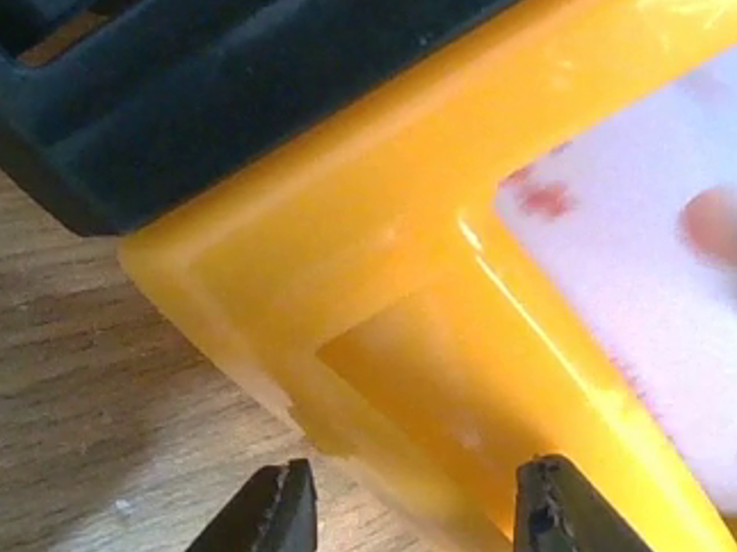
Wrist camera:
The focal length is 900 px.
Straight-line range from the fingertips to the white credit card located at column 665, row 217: 4.2 centimeters.
